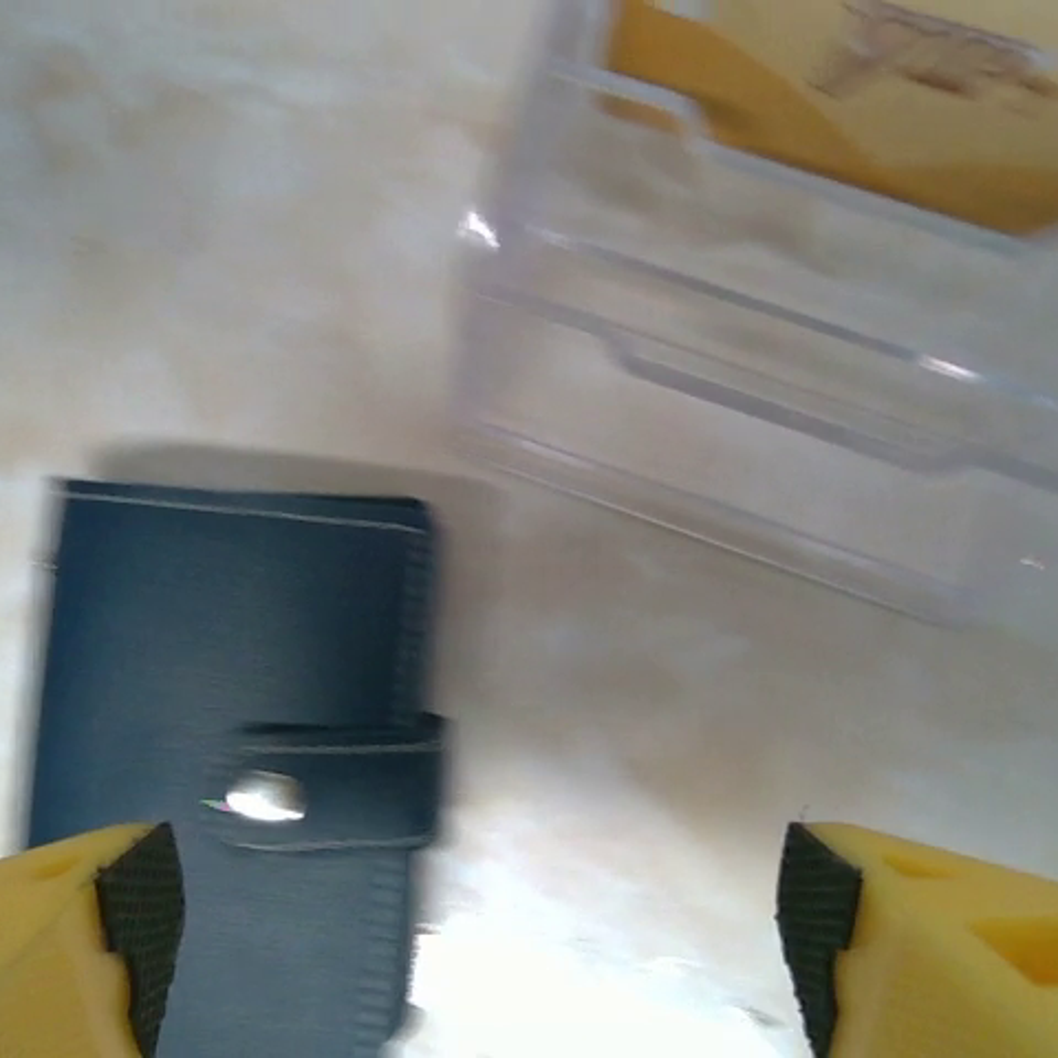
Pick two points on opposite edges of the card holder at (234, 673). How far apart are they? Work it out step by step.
True size ~ 7.6 cm
Edge pixels: (33, 764), (442, 786)
Apparent size = sqrt((442 - 33)**2 + (786 - 764)**2) = 410 px
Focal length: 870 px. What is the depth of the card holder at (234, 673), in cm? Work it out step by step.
Depth = focal length * true size / apparent size = 870 * 7.6 / 410 = 16.1 cm
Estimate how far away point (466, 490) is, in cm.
17.2
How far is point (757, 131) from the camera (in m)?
0.15
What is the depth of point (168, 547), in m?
0.16
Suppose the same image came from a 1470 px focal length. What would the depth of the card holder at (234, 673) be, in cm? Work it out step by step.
Depth = focal length * true size / apparent size = 1470 * 7.6 / 410 = 27.2 cm
